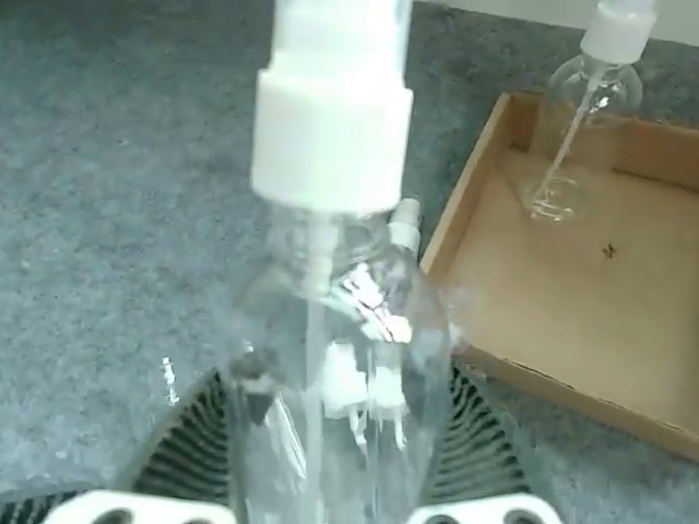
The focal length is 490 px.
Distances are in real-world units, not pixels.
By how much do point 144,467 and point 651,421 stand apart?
0.19 metres

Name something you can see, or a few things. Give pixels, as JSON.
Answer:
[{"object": "clear bottle", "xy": [334, 316]}]

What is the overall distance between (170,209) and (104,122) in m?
0.11

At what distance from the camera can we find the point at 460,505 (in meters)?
0.08

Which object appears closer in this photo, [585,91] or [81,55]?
[585,91]

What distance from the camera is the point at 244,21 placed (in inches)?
16.42

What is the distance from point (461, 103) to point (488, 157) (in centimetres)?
7.6

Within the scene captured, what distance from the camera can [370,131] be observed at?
3.31 inches

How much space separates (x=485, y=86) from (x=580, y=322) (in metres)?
0.18

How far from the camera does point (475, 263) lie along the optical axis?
276 mm

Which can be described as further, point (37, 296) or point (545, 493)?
point (37, 296)

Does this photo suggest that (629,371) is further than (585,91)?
Yes

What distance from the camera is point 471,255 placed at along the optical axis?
0.28 m

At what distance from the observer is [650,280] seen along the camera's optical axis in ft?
0.85

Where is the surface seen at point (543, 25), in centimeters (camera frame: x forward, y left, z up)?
(36.5, -13.3, 17.5)

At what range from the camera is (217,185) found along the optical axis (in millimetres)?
334

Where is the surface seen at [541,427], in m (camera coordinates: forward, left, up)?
(0.234, -0.085, -0.078)

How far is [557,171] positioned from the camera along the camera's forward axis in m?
0.28
